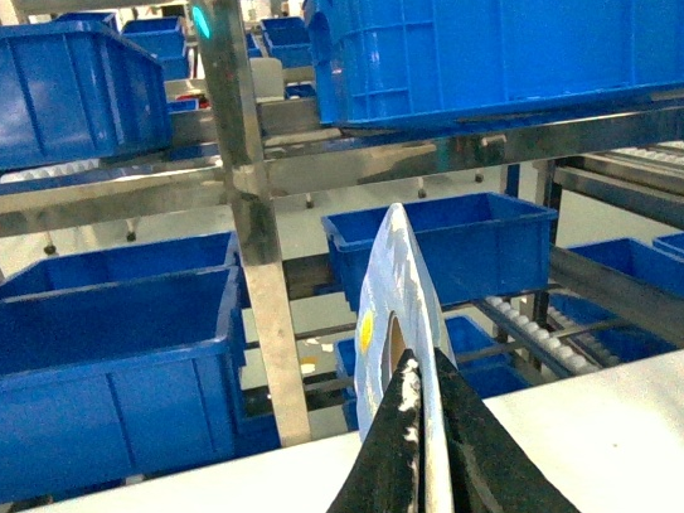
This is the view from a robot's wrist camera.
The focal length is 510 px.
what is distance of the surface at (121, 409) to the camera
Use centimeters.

Depth: 63.4 centimeters.

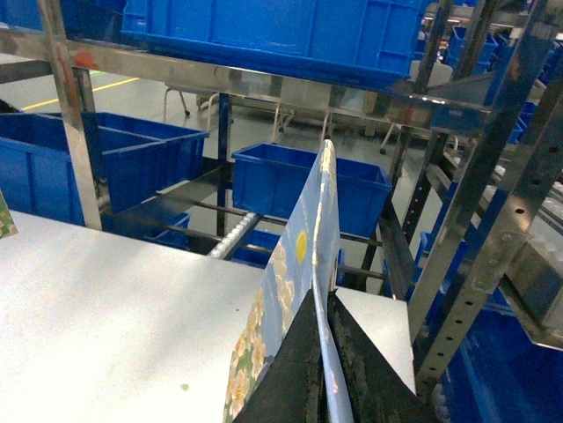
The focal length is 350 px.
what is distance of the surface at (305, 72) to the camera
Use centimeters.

Depth: 50.2 centimeters.

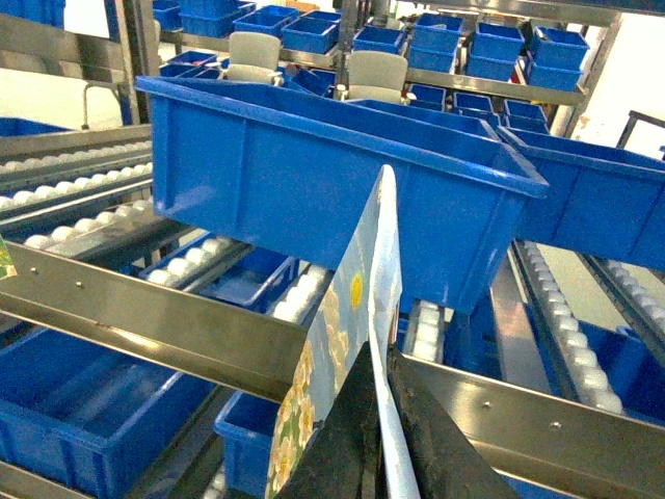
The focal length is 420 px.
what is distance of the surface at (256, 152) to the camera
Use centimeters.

Depth: 47.3 centimeters.

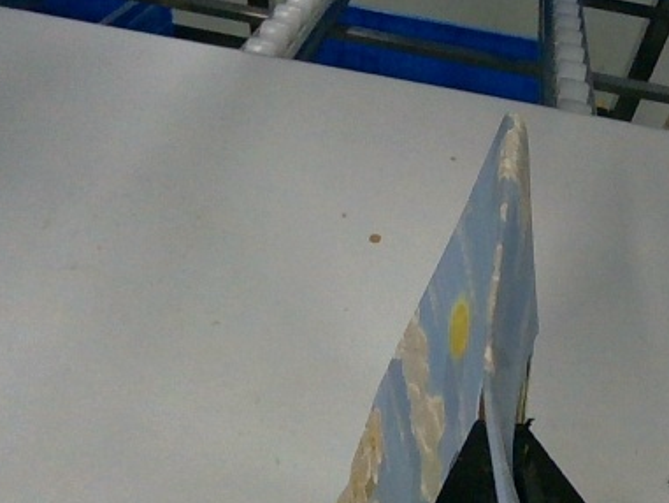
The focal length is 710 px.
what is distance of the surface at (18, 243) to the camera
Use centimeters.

Depth: 30.4 centimeters.

